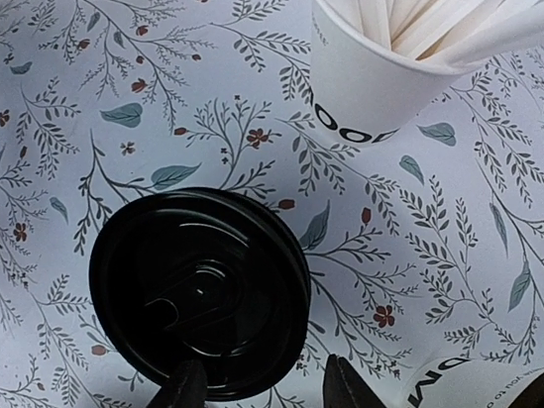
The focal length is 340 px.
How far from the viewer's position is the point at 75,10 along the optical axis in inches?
9.43

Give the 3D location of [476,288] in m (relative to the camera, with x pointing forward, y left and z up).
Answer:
(0.197, -0.139, -0.057)

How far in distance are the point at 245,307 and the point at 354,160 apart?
126 millimetres

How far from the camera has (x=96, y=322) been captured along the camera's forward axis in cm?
18.4

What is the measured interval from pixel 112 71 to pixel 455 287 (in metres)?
0.289

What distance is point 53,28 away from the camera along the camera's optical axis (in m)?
0.235

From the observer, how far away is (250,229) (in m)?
0.115

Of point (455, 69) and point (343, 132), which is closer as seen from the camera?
point (455, 69)

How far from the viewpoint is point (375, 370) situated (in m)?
0.184

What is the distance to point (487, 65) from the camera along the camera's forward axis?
0.785ft

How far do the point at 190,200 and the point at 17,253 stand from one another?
17.3cm

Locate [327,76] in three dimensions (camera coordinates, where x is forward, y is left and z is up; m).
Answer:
(0.152, -0.027, 0.061)

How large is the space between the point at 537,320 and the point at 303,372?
0.184 m

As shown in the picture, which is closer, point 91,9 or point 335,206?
point 335,206

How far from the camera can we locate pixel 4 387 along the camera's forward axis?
16.7 centimetres

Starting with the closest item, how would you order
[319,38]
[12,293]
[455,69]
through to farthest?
[455,69] → [319,38] → [12,293]

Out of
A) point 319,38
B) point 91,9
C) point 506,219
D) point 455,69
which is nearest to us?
point 455,69

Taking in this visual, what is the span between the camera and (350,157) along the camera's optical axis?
21.3cm

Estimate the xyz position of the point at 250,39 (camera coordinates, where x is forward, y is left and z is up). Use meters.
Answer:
(0.232, 0.015, 0.123)

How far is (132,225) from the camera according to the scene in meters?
0.117

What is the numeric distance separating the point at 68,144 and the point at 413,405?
11.03 inches

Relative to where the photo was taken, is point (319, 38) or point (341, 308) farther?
point (341, 308)

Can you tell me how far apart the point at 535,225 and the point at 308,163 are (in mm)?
187
